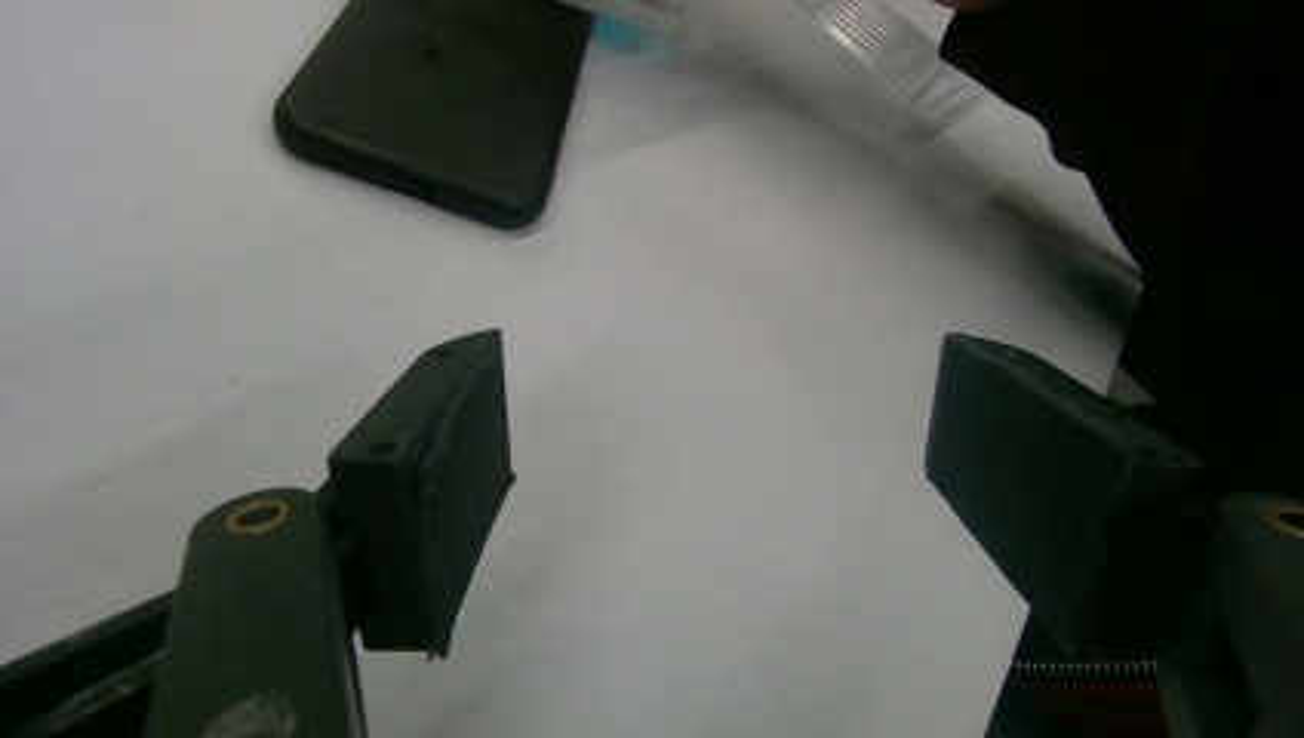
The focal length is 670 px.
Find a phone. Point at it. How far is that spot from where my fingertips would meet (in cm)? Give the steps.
Where the fingertips would meet: pixel (711, 381), depth ≈ 11.2 cm
Phone: pixel (422, 106), depth ≈ 20.1 cm
Forward = object depth − fingertip depth = 20.1 − 11.2 = 8.9 cm
Right of the fingertips ≈ -7.9 cm
Down from the fingertips ≈ -8.2 cm
Distance = √(forward² + right² + down²) = √(8.9² + (-7.9)² + (-8.2)²) = 14.5 cm
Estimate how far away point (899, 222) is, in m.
0.293
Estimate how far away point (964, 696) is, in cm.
18.0
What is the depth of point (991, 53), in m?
0.284
